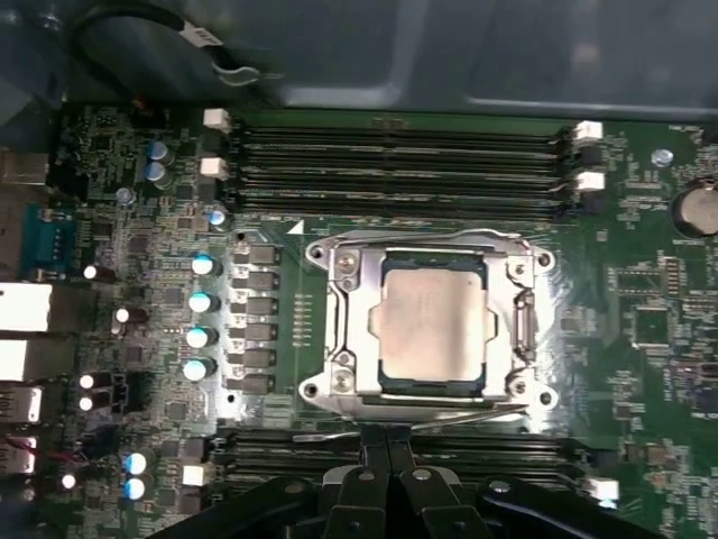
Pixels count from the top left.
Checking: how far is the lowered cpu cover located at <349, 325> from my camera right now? approximately 176 millimeters
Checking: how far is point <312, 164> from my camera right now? approximately 186 millimeters
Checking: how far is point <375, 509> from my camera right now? approximately 94 millimeters
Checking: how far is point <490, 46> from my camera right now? approximately 149 millimeters
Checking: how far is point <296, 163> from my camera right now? approximately 185 millimeters
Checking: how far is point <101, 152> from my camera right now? approximately 189 millimeters
